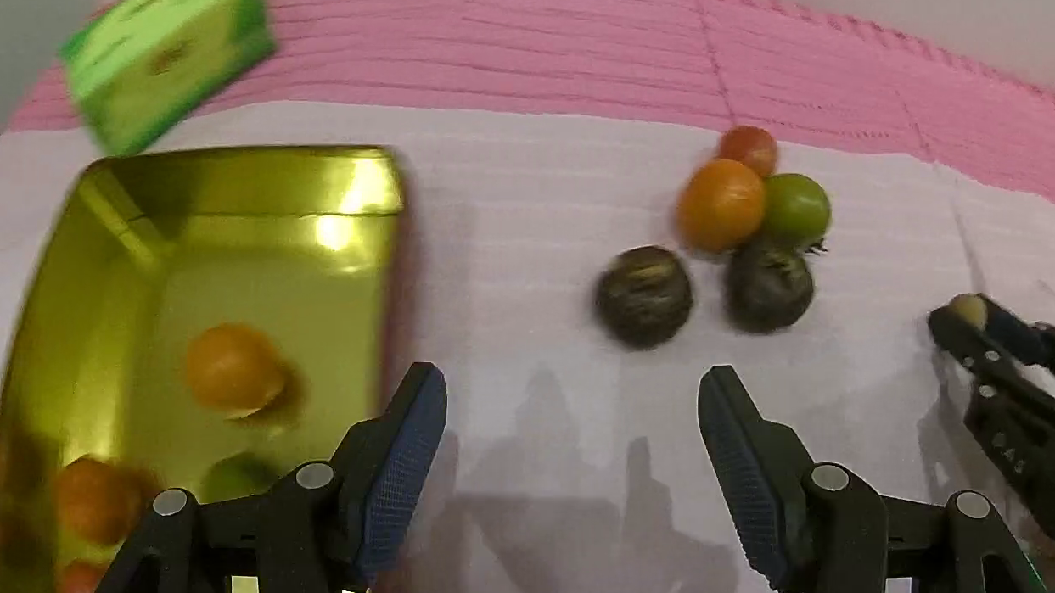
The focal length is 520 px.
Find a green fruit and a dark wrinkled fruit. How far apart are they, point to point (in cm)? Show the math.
Green fruit: pixel (795, 203), depth: about 21.1 cm
Dark wrinkled fruit: pixel (644, 299), depth: about 19.1 cm
Difference across the image: about 7.9 cm
Depth difference = 21.1 - 19.1 = 2.0 cm
Total distance = sqrt(difference across the image^2 + depth difference^2) = sqrt(7.9^2 + 2.0^2) = 8.1 cm
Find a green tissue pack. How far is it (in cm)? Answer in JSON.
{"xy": [168, 46], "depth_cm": 21.2}
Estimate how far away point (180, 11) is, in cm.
21.3
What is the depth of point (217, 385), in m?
0.149
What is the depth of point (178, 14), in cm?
21.2
